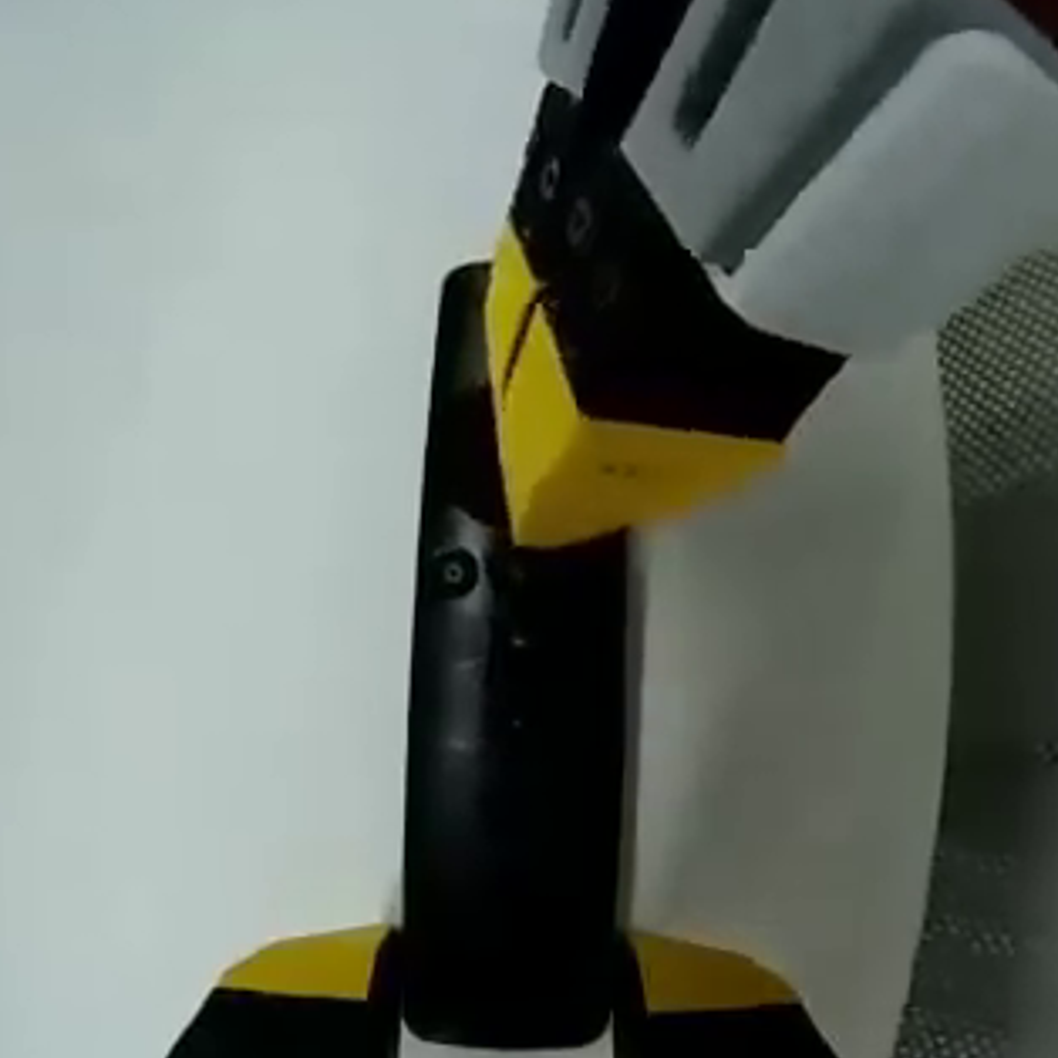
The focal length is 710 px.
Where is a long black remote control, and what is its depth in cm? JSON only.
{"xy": [503, 756], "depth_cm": 12.1}
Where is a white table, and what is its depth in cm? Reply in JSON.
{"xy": [5, 554], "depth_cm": 13.7}
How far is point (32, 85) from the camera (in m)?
0.17
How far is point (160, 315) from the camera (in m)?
0.15
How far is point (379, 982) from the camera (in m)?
0.09
